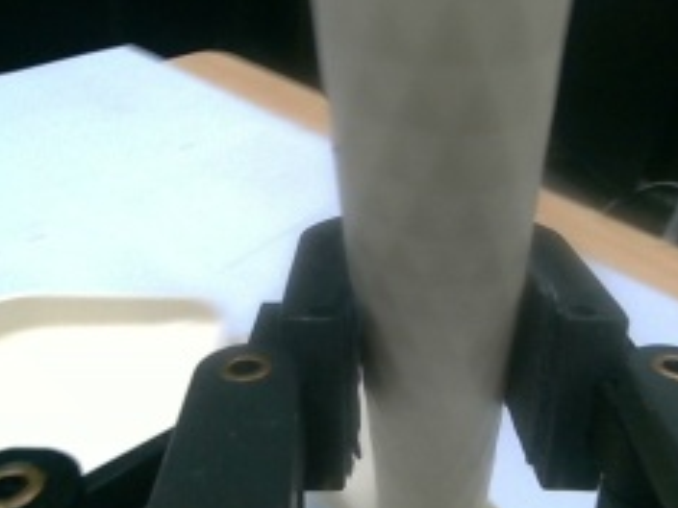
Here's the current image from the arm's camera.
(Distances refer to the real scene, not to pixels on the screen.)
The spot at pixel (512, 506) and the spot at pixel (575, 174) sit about 1667 mm from each other.
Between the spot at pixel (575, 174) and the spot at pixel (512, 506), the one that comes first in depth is the spot at pixel (512, 506).
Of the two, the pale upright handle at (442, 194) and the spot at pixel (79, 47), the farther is the spot at pixel (79, 47).
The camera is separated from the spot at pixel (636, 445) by 66 mm.
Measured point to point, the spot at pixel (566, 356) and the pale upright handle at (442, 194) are 27 mm apart.
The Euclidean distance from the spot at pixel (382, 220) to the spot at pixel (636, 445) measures 37 mm.
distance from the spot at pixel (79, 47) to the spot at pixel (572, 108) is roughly 1230 mm
